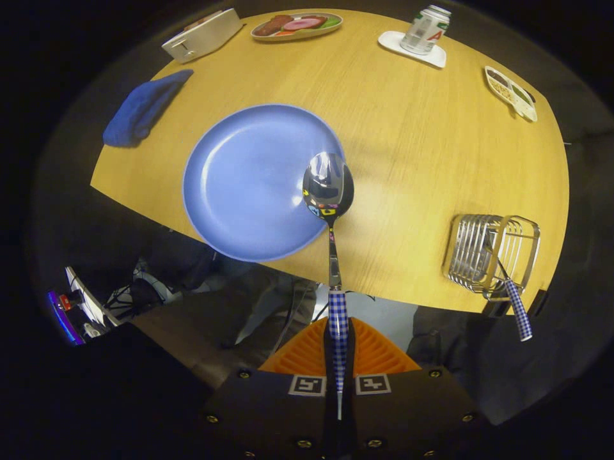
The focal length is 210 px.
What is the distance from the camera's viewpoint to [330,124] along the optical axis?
239 mm

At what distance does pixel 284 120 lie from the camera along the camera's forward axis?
23.3cm

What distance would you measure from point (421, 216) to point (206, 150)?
1.014 feet

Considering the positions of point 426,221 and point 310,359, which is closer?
point 310,359

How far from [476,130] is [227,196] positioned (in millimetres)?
393

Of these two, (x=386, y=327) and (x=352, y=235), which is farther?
(x=386, y=327)

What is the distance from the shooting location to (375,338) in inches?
3.98

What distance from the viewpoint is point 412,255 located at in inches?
9.44

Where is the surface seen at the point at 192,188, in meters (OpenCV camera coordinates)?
(-0.159, -0.064, 0.242)

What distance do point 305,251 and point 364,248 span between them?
0.07 m

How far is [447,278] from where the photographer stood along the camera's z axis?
23.6 centimetres

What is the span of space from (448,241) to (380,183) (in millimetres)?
132

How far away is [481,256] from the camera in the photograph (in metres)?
0.18

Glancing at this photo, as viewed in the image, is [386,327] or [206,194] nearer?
[206,194]

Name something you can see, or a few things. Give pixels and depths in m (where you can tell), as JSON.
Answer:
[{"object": "white box", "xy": [202, 35]}, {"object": "blue plate", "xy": [247, 185], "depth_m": 0.251}, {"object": "folded blue cloth", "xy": [144, 108]}, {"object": "can", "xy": [426, 29]}, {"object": "small divided dish", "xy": [510, 92]}, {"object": "wire cutlery holder", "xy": [490, 255]}]

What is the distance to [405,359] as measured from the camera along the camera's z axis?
2.94 inches

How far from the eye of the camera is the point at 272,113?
228 mm

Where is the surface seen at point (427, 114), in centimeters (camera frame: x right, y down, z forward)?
(16.6, -20.0, 21.6)
